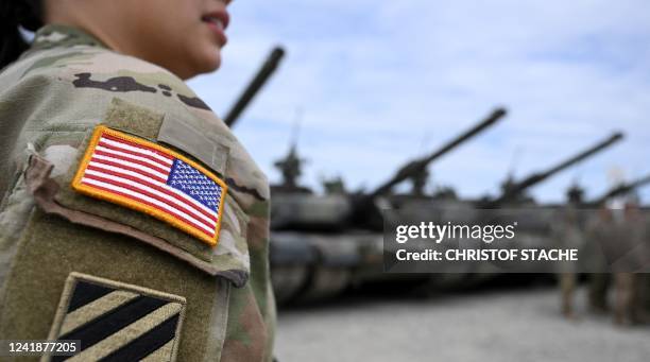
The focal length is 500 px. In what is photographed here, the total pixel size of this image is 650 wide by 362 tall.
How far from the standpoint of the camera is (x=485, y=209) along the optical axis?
962 cm

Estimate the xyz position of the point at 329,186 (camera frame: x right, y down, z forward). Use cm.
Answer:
(9, 10, 942)

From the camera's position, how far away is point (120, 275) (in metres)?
0.60

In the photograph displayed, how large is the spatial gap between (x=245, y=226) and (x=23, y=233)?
0.33 m

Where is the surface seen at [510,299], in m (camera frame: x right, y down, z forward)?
(3.13, 2.01, 8.41)

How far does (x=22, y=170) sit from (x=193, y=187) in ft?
0.70

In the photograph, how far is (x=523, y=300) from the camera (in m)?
8.34

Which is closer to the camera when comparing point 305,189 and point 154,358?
point 154,358

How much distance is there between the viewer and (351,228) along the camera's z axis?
340 inches

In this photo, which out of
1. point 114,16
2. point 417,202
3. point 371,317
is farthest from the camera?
point 417,202

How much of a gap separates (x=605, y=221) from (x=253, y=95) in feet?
17.6

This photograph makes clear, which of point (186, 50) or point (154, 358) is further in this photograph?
point (186, 50)

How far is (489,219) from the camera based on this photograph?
916cm

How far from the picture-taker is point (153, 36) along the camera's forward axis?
1135 millimetres

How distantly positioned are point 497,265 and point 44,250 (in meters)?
8.37

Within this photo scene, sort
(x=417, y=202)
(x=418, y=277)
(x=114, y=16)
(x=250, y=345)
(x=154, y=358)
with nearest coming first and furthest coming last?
(x=154, y=358) → (x=250, y=345) → (x=114, y=16) → (x=418, y=277) → (x=417, y=202)

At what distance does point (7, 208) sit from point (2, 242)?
0.05 m

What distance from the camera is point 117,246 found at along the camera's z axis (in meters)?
0.62

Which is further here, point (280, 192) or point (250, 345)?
point (280, 192)

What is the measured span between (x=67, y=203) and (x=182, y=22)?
660mm

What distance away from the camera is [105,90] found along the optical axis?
75 cm

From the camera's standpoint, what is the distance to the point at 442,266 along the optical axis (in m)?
7.65

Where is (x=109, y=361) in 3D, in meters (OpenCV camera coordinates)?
(-0.25, 0.21, 0.57)
